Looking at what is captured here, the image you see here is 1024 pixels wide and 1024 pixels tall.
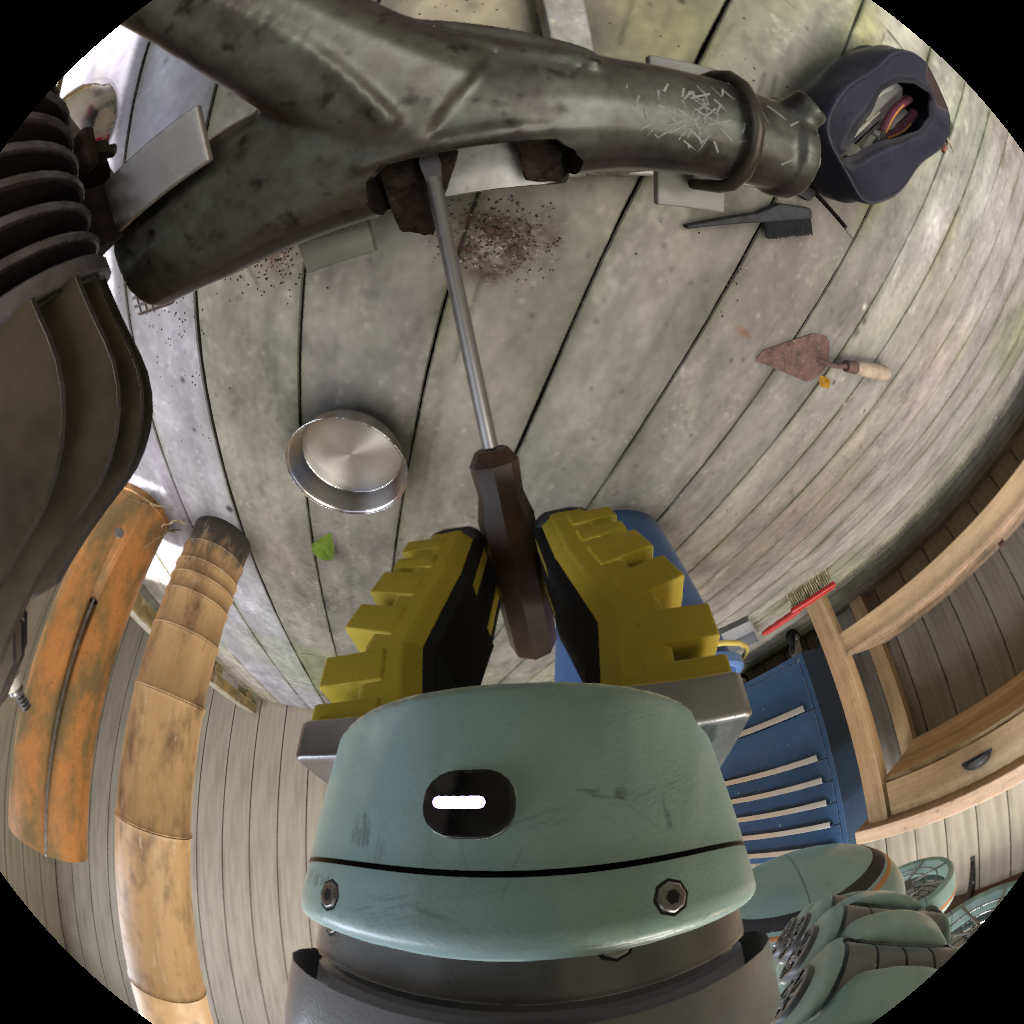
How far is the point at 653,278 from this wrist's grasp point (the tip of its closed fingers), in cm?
33.4

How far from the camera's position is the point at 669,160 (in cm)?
7.6

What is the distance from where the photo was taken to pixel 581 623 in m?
0.076

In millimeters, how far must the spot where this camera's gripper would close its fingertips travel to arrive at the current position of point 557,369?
312

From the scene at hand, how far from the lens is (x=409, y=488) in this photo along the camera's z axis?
48.8 cm

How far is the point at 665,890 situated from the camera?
0.79 inches

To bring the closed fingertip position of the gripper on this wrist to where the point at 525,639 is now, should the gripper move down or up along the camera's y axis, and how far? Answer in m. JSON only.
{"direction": "down", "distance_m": 0.024}

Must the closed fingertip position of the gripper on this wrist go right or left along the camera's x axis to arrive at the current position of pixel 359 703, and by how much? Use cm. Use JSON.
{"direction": "left", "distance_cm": 3.1}

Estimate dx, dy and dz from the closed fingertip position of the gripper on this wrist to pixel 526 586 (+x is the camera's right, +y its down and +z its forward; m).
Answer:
(0.003, 0.003, 0.002)

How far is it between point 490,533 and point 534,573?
0.020 m

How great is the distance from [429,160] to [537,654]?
0.550 ft

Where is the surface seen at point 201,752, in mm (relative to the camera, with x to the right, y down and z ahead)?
(-1598, 1238, 1183)

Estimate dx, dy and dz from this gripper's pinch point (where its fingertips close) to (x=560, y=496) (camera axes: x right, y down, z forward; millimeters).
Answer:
(66, -42, 404)

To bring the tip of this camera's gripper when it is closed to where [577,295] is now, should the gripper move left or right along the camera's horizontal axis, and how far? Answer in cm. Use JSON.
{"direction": "right", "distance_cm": 6.0}

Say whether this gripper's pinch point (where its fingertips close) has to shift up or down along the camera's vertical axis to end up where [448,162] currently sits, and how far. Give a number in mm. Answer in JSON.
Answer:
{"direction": "up", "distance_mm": 133}

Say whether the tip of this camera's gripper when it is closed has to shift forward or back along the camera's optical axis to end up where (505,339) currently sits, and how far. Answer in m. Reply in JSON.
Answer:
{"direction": "forward", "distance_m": 0.228}

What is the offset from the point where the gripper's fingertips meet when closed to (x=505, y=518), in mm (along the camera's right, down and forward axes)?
(-3, -19, -7)

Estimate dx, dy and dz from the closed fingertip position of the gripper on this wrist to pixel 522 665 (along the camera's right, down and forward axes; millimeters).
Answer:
(30, 436, 942)

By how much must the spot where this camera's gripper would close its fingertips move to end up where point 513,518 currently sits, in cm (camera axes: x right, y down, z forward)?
(-0.1, -1.9, -0.6)
